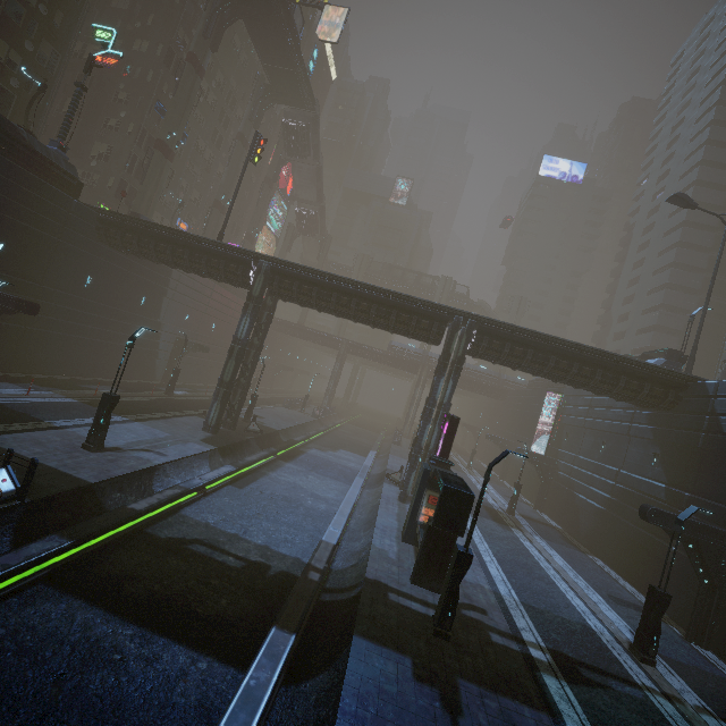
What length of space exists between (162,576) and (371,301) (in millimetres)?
17281

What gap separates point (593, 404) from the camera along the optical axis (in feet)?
98.2

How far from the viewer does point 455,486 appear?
41.7ft

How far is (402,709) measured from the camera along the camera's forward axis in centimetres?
759

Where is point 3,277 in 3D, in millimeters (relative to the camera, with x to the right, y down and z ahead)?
(-20909, -4988, 21141)

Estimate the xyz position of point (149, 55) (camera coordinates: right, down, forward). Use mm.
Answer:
(-22237, -32029, 37750)

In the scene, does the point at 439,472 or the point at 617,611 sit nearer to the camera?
the point at 439,472

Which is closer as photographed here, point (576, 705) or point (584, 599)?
point (576, 705)

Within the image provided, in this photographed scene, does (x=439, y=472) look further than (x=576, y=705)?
Yes

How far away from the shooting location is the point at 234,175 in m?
46.1

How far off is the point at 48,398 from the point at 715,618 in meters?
34.0

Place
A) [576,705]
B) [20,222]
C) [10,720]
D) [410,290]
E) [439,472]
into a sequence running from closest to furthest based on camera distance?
[10,720] < [576,705] < [439,472] < [20,222] < [410,290]

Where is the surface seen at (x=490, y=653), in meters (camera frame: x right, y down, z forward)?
(3.64, 8.29, 10.34)

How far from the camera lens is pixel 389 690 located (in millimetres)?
7973

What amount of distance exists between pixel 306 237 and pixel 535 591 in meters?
65.6

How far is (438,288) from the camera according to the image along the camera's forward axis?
224ft

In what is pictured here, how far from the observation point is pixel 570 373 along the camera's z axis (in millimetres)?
21500

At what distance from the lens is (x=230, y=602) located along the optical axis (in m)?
10.7

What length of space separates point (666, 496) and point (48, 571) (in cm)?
2677

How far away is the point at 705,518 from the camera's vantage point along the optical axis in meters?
17.3

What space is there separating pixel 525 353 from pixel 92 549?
21.8 meters

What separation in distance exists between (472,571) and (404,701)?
877 cm

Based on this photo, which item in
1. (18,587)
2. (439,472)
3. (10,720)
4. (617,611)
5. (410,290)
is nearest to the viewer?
(10,720)
